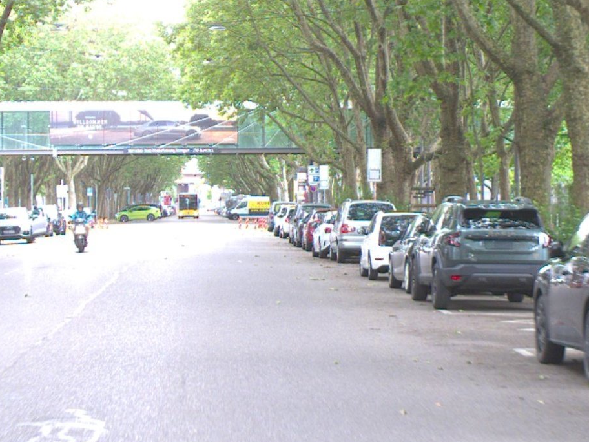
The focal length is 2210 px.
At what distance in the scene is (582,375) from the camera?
69.9 ft

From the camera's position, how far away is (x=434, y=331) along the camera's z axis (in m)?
28.3

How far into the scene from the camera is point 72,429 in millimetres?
15601

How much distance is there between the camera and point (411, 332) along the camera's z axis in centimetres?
2785

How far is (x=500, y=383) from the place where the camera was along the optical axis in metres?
20.6

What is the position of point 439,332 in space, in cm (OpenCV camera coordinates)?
(183, 140, 2791)

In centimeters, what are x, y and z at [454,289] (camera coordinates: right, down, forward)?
(241, 103, 3334)

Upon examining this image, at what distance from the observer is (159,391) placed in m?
18.9

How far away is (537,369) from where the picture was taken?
2218 centimetres

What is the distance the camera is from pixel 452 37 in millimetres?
56543

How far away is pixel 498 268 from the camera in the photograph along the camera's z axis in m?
32.7
